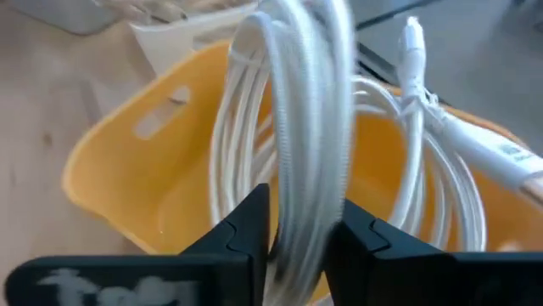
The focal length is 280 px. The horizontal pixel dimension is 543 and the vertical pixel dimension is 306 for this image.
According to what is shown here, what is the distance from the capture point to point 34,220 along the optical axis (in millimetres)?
197

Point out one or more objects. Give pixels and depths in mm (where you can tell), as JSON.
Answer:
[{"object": "white coiled cable", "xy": [306, 127]}, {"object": "white coil", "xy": [310, 191], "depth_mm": 73}]

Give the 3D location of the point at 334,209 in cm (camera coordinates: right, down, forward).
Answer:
(1.7, 1.5, 7.3)

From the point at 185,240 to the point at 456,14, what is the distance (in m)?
2.619

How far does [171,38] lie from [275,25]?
158 millimetres

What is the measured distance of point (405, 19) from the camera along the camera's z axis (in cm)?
200.6

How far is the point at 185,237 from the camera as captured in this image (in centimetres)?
17.7

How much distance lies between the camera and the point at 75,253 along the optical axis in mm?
183

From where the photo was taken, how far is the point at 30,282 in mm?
32

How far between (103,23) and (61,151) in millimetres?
202

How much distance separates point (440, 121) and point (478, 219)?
0.142 ft

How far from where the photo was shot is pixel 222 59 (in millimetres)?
181

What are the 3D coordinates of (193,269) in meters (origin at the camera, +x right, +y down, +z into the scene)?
(-0.009, 0.014, 0.033)

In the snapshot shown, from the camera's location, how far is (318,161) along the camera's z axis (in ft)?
0.235

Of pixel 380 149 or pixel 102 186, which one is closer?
pixel 102 186

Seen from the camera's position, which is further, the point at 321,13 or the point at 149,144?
the point at 149,144

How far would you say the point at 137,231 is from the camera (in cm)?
16.3

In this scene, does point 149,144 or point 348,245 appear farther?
point 149,144
